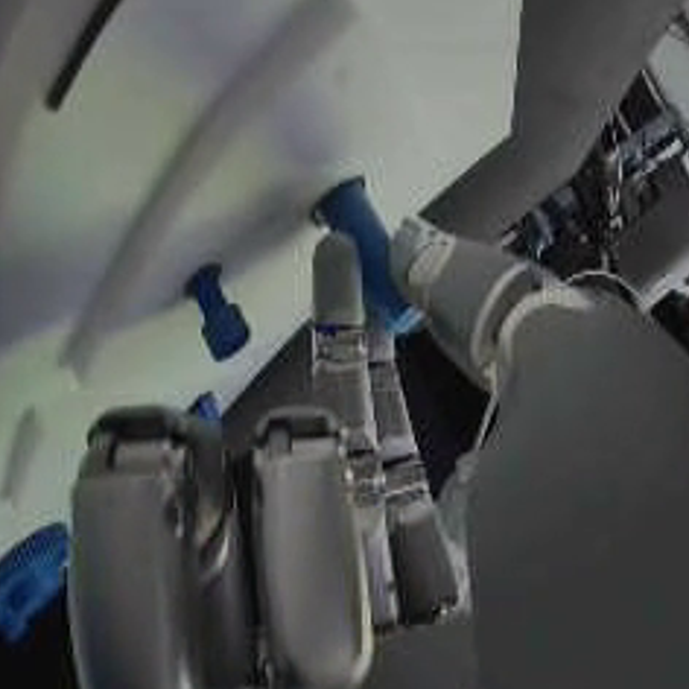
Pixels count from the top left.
Estimate how far from the lens the point at (313, 115) is. Reply in plain English.
The range from the camera to the point at (313, 115) is 9.9 centimetres.
How far away from the viewer does the small blue peg at (217, 308) sit? Reply in plain English.
The small blue peg at (217, 308) appears at a camera distance of 11.6 centimetres.
Would you say the point at (232, 328) lies more than 20 centimetres from where the camera is?
nope
I want to know how far the point at (258, 302) is from the camera. Reply in plain English.
In this image, the depth of the point at (258, 302) is roughly 17.0 centimetres.
